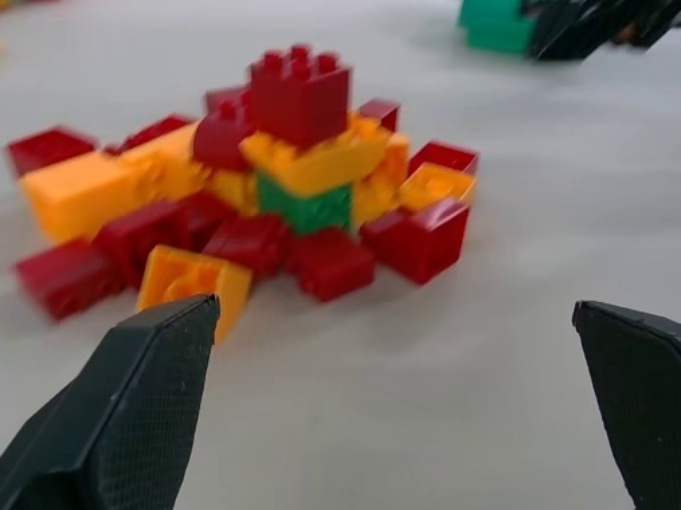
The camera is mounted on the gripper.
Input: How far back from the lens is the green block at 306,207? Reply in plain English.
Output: Around 241 millimeters.
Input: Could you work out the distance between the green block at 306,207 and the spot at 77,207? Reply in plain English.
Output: Just about 101 millimeters.
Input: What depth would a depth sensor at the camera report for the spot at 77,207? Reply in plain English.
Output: Roughly 239 millimeters.
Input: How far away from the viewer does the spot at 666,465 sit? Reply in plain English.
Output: Close to 70 millimeters.
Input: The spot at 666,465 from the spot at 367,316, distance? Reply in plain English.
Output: It comes to 162 millimeters.
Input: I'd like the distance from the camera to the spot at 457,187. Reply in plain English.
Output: I'd say 276 millimeters.
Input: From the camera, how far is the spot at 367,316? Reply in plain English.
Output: Roughly 228 millimeters.
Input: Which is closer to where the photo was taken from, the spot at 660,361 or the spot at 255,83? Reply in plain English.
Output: The spot at 660,361 is nearer the lens.
